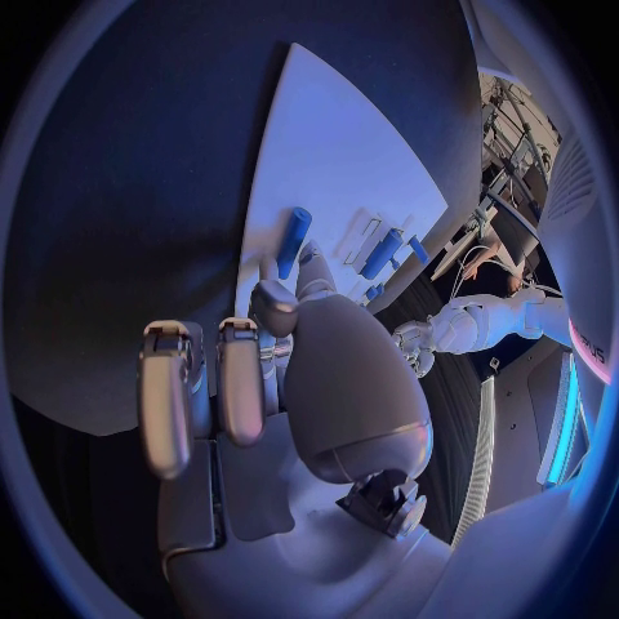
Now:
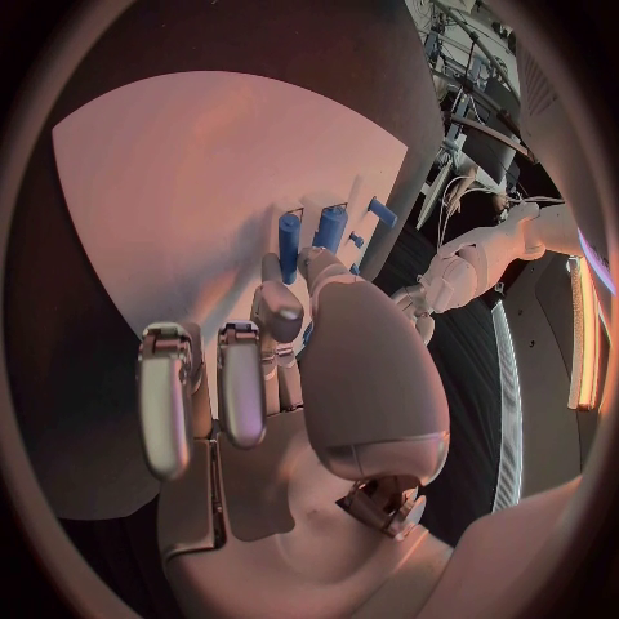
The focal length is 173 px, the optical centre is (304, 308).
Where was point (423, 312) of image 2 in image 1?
[426, 347]
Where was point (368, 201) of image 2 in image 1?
[410, 237]
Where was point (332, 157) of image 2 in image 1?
[403, 195]
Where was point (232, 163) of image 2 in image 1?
[361, 168]
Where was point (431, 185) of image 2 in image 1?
[454, 244]
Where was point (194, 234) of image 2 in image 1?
[322, 197]
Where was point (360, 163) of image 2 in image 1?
[416, 206]
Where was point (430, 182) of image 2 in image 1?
[454, 241]
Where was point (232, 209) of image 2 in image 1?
[346, 197]
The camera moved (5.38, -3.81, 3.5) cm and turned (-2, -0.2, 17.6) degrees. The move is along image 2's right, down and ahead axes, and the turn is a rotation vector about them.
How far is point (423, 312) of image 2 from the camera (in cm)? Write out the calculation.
In image 1: (426, 347)
Lens distortion: too large to triangulate
Depth ≈ 33.4 cm
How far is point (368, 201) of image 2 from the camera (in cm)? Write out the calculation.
In image 1: (410, 237)
Lens distortion: too large to triangulate
Depth ≈ 22.0 cm
